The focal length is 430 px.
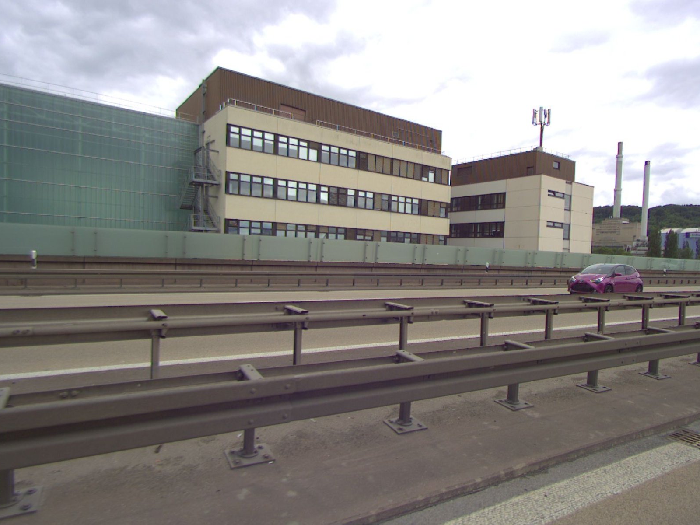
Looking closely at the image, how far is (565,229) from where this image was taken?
61754mm

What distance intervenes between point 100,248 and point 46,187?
29997 mm

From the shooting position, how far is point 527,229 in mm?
57948

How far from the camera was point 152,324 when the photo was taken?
377 centimetres

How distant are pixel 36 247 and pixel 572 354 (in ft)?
56.1

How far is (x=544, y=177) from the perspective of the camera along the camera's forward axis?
5738 centimetres

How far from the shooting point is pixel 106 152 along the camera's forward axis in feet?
138

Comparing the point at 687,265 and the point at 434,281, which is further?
the point at 687,265

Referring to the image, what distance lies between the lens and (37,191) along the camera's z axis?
3923cm

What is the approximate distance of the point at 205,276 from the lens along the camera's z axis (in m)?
17.8

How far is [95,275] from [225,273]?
177 inches

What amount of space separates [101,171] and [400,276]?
3383cm

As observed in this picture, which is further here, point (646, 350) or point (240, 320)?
point (646, 350)

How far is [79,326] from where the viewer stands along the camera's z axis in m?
3.54

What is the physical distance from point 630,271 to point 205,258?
17796mm

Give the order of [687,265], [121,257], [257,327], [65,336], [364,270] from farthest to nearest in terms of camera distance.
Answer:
[687,265] > [364,270] > [121,257] > [257,327] > [65,336]

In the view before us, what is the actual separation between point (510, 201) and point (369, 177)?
75.3 ft

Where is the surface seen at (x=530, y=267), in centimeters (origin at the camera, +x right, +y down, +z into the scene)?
(1165, 28, 2727)

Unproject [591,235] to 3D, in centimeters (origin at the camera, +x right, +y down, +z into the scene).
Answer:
(3758, -401, 6548)

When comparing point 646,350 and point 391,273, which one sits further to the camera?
point 391,273

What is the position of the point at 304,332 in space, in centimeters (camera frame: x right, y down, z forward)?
(-73, 110, 705)

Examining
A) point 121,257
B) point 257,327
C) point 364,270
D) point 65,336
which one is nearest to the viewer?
point 65,336

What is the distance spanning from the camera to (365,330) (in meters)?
7.42
